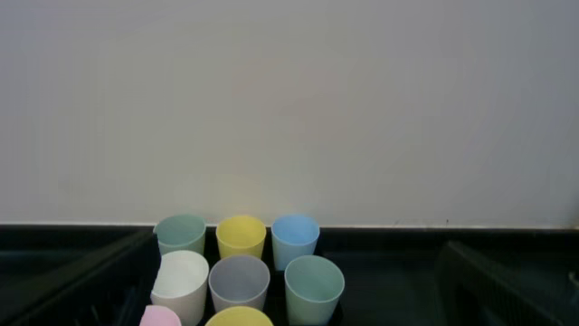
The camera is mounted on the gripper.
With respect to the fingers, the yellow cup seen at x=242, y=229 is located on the left.
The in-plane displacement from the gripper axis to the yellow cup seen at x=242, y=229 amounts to 8.4 centimeters to the left and 22.6 centimeters down.
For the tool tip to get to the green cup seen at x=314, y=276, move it 2.8 centimeters to the right, 24.3 centimeters down and 22.1 centimeters forward.
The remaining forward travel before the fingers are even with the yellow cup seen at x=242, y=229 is 29.2 centimeters.
